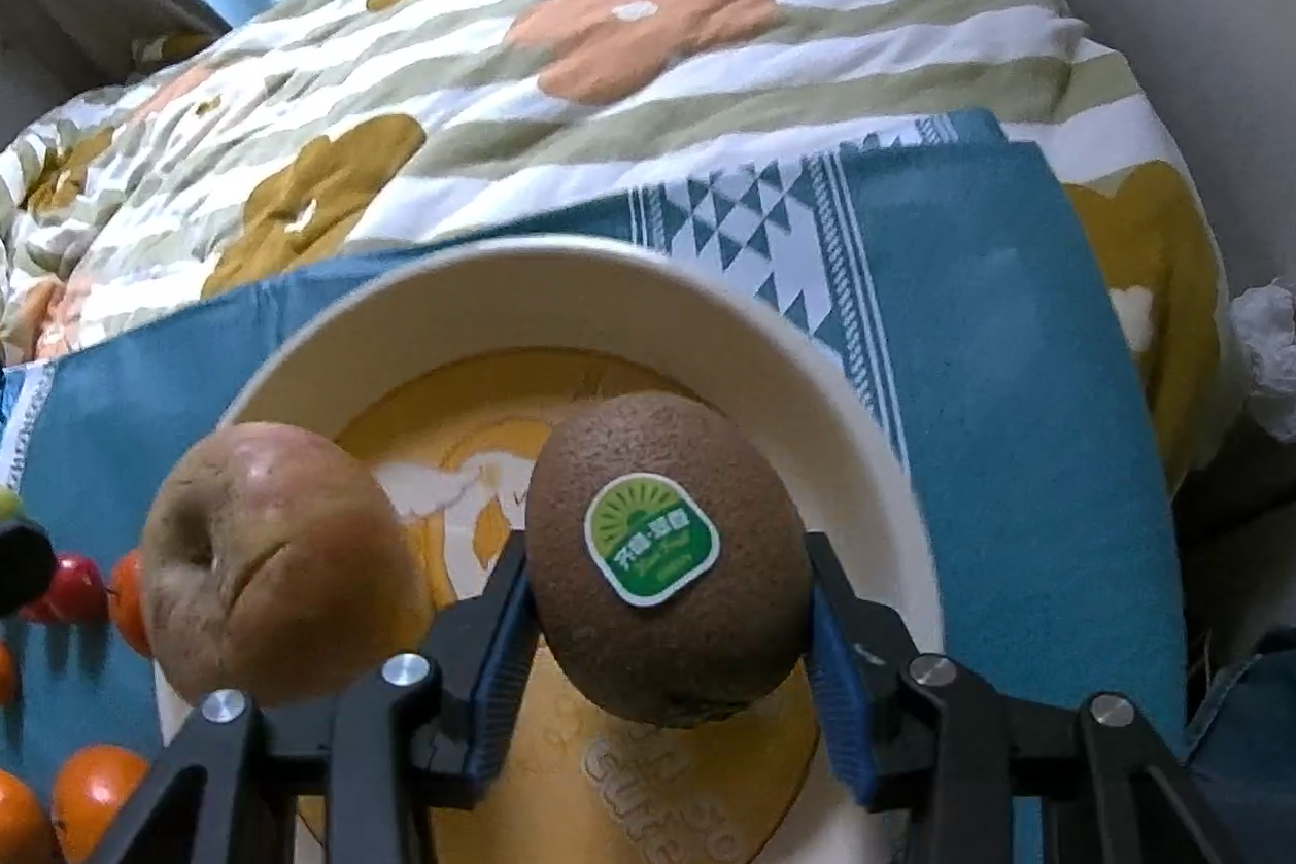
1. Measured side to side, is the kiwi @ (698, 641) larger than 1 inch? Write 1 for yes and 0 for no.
1
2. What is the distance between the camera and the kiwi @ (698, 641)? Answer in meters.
about 0.091 meters
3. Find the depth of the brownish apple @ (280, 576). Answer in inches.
about 3.6 inches
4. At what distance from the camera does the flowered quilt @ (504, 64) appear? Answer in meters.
about 0.584 meters
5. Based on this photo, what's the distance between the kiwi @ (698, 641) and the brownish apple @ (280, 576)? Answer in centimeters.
about 7.2 centimeters
